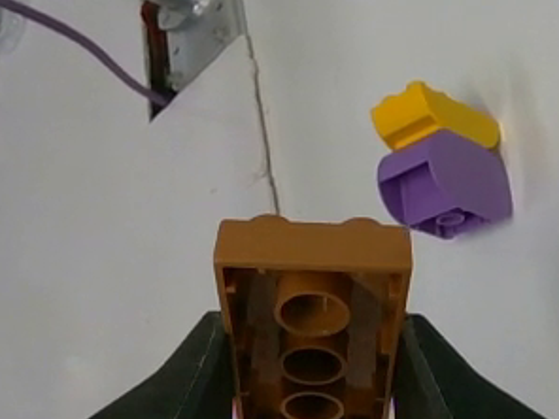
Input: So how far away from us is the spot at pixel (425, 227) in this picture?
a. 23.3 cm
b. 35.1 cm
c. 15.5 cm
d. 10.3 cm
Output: b
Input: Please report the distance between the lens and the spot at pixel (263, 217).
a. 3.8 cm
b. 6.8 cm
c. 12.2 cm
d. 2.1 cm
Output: c
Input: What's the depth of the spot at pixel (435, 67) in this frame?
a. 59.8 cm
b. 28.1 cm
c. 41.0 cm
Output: c
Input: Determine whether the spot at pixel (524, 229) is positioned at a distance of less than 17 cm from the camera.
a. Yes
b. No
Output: b
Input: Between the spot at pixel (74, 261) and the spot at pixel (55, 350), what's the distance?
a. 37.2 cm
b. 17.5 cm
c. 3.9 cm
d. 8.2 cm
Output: d
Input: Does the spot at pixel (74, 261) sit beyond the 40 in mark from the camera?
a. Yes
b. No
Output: b
